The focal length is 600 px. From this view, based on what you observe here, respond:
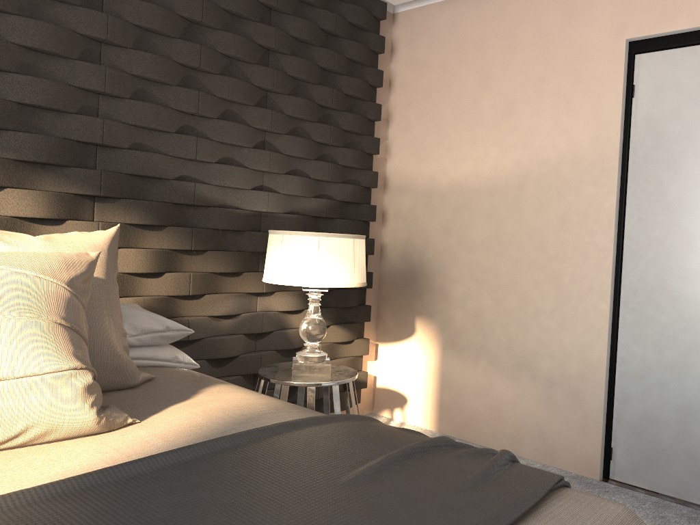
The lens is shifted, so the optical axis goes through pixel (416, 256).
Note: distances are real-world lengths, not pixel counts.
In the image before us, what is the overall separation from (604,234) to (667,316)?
47 cm

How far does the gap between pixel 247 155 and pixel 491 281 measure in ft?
4.63

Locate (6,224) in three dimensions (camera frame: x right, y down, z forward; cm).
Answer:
(-142, -11, 209)

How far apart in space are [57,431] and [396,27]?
10.2 ft

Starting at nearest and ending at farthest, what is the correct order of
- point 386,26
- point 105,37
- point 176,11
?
1. point 105,37
2. point 176,11
3. point 386,26

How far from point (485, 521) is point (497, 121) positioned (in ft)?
8.35

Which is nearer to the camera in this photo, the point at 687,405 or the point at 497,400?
the point at 687,405

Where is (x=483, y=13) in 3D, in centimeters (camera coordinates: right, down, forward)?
(37, -134, 332)

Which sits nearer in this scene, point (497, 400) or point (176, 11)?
point (176, 11)

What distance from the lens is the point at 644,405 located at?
110 inches

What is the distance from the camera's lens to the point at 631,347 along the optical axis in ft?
9.30

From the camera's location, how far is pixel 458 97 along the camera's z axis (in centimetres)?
342

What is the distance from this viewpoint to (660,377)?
9.03 ft

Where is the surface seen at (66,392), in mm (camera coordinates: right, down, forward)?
(-724, 281, 1246)

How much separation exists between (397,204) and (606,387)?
1.61 metres

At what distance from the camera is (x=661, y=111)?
2.77m

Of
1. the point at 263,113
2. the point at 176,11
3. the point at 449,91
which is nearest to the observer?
the point at 176,11

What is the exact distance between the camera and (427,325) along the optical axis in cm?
353

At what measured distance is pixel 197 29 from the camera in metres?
2.65

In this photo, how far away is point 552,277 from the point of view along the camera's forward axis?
3.04 metres

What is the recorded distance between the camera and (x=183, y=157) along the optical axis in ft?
8.52

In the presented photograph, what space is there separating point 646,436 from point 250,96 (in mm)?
2439
